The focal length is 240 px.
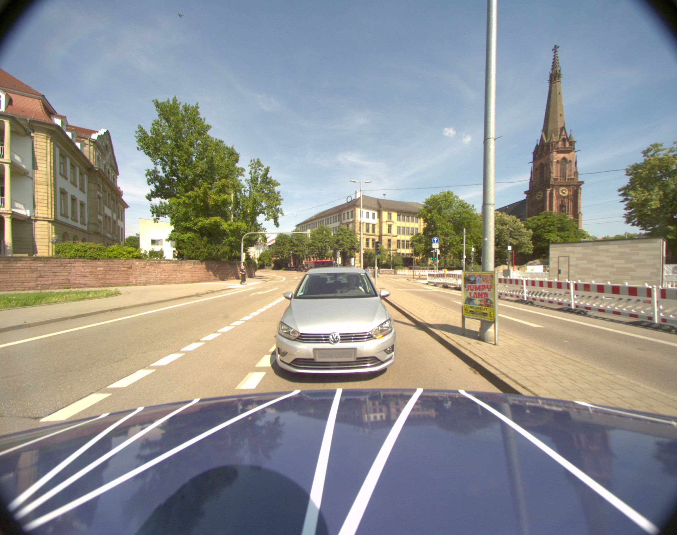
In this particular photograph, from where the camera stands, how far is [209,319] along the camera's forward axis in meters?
8.22

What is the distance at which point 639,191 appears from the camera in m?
35.0

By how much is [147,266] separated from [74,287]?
14.7 feet

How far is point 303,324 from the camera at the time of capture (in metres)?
3.38

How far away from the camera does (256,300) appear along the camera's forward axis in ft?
41.5

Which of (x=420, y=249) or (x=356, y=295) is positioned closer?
(x=356, y=295)

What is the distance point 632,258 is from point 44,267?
33137mm

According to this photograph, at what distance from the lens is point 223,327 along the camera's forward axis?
7.07 meters

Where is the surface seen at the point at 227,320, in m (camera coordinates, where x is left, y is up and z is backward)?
(3.77, -1.68, -7.98)

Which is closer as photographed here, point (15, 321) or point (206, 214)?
point (15, 321)

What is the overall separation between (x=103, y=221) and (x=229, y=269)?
25445 millimetres

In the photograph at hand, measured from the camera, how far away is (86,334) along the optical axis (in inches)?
258

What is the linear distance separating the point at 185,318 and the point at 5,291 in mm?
16230

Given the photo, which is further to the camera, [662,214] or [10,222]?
[662,214]

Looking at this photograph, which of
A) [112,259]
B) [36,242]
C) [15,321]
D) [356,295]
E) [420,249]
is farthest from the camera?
[420,249]

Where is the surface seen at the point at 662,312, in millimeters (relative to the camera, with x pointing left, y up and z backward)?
(-13138, -1710, -9672)

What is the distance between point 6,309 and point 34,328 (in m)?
3.76

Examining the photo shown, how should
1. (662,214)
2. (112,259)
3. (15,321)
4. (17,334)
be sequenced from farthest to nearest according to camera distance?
(662,214) → (112,259) → (15,321) → (17,334)

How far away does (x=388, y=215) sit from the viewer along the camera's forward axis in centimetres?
7752

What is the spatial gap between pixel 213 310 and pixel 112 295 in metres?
7.71

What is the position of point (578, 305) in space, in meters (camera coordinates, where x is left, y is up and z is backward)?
(-10.20, -1.53, -10.16)

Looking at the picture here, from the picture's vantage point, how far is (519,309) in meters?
9.57

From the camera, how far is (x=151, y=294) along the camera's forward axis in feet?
49.2
